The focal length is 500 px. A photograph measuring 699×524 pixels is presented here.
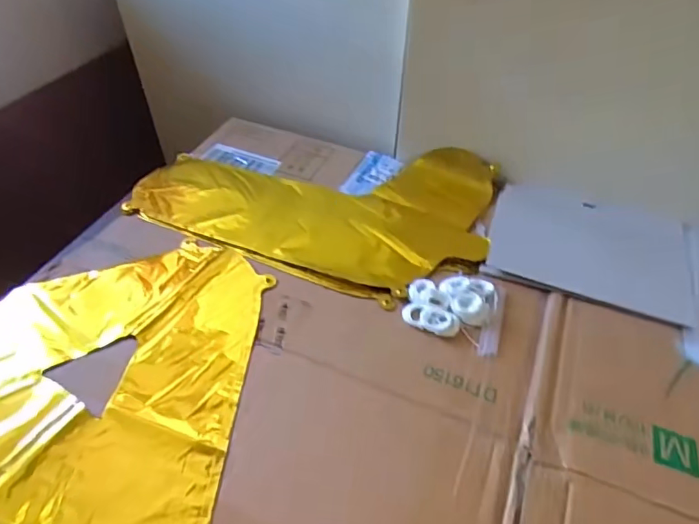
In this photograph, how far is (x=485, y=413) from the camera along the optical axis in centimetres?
41.2

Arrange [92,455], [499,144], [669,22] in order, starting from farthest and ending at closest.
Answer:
[499,144] → [669,22] → [92,455]

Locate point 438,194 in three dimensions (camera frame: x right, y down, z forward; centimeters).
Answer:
(10.8, -8.2, 61.1)

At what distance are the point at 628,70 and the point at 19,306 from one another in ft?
2.462

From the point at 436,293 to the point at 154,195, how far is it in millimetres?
348

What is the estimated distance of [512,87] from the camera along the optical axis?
0.739 meters

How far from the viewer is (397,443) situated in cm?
39.8

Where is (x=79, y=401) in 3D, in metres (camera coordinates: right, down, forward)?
(-0.219, 0.114, 0.408)

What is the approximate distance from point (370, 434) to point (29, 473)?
0.257 metres

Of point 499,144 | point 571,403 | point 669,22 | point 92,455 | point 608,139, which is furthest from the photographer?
point 499,144

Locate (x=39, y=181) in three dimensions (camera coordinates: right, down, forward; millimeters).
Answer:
(-599, -155, 971)

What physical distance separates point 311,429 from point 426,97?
56.1cm

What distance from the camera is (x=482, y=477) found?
0.376m

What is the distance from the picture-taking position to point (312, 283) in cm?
50.4

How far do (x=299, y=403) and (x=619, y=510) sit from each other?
0.252m

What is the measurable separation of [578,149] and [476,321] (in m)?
0.378

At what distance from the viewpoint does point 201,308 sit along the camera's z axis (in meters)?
0.470

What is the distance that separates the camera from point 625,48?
0.642 m

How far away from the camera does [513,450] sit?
1.284 feet

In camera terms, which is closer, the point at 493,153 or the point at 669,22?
the point at 669,22

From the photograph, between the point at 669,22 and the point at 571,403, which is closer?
the point at 571,403

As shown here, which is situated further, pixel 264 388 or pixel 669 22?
pixel 669 22

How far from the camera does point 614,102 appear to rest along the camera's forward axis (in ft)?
2.187
